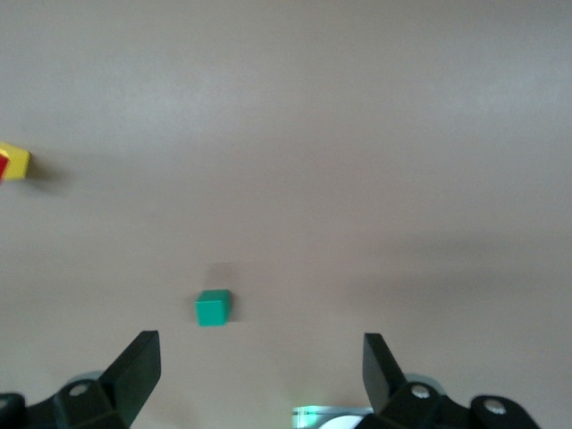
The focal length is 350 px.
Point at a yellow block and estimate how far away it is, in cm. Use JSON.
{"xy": [19, 156], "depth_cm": 59.1}
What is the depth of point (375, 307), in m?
0.649
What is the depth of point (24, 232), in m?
0.641
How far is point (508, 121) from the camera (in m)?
0.577
